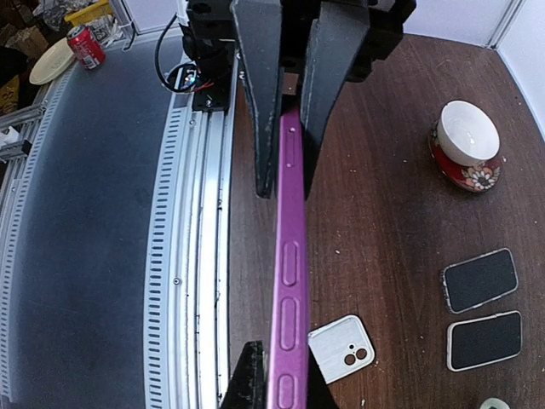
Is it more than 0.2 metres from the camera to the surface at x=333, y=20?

Nope.

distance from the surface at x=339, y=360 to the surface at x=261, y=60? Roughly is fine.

0.37 metres.

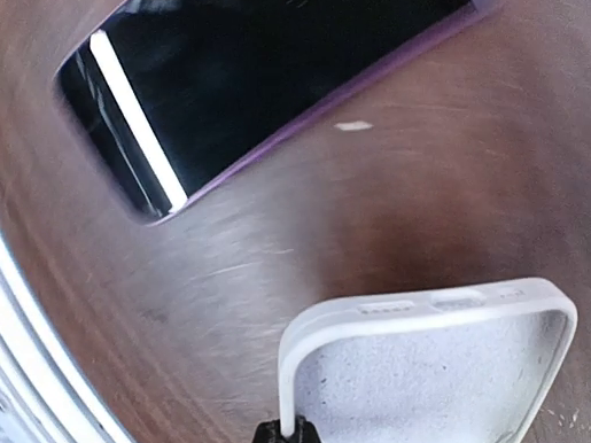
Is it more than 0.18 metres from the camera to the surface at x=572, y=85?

Nope.

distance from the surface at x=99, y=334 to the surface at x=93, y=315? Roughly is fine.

0.01 metres.

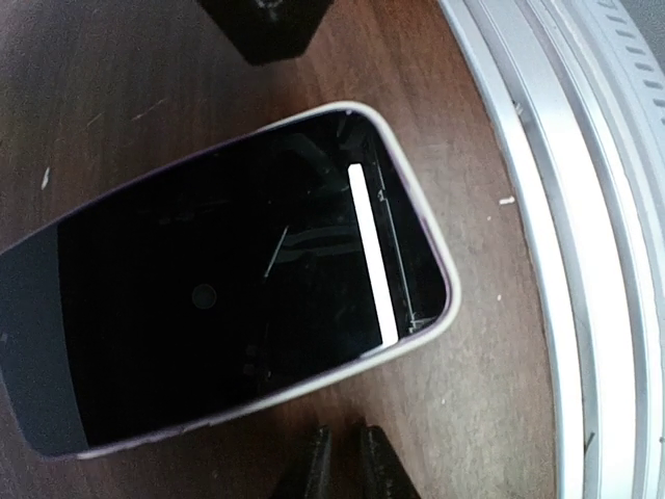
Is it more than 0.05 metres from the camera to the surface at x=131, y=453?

Yep.

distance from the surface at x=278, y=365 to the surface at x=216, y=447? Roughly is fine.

0.04 metres.

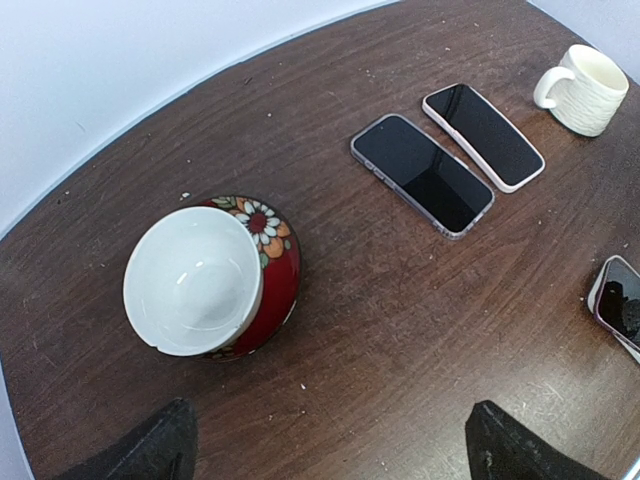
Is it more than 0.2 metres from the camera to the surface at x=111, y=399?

Yep.

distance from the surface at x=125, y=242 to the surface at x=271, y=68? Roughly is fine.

0.30 metres.

